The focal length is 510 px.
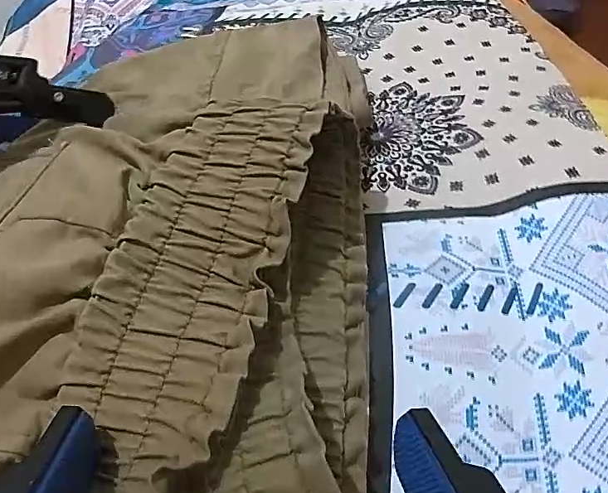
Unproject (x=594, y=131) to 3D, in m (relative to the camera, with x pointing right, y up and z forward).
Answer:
(0.149, 0.061, 0.227)

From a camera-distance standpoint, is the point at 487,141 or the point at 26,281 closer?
the point at 26,281

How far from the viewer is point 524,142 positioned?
23.3 cm

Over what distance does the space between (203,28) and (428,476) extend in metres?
0.359

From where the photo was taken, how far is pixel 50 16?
678mm

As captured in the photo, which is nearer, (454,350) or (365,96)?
(454,350)

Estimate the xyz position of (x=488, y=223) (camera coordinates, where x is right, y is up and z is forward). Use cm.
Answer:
(7.9, 1.1, 21.0)

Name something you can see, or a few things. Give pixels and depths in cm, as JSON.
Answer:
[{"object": "patchwork bed", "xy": [590, 279], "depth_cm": 17.6}]

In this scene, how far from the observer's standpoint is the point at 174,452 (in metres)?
0.110

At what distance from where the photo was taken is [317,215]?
0.183 m

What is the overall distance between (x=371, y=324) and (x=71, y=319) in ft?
0.321

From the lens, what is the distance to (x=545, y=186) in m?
0.210

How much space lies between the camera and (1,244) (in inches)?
5.67

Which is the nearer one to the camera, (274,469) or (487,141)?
(274,469)

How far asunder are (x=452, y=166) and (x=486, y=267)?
65 millimetres

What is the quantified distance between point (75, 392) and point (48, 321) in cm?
2.6

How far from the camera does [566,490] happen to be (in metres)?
0.129

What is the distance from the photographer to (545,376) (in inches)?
6.22
